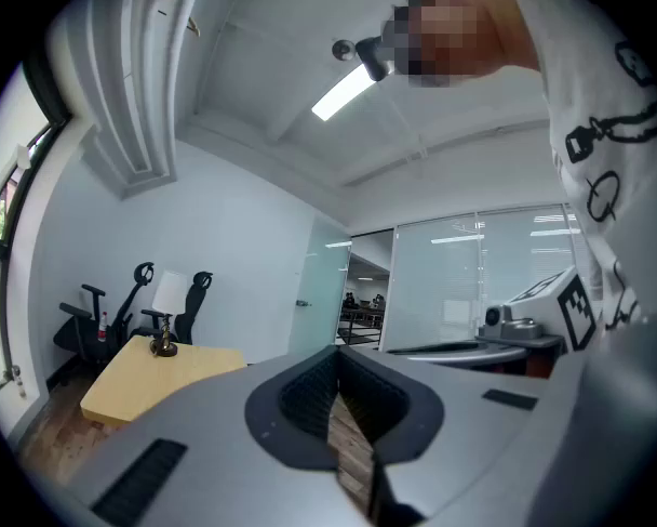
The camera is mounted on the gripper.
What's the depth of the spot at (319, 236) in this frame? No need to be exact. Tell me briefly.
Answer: I'd estimate 2.5 meters.
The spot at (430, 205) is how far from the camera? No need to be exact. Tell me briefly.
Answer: About 1.9 meters from the camera.
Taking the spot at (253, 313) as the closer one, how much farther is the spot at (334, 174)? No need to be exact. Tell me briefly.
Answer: Close to 1.1 meters.
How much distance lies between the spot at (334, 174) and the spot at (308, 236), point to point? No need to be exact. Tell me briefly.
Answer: ~1.5 meters
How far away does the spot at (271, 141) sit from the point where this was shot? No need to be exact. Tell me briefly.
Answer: It's 2.1 meters away.
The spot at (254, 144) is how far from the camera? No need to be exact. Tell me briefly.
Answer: 2.0 meters.
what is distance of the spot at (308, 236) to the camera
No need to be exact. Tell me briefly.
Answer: Around 2.4 meters.
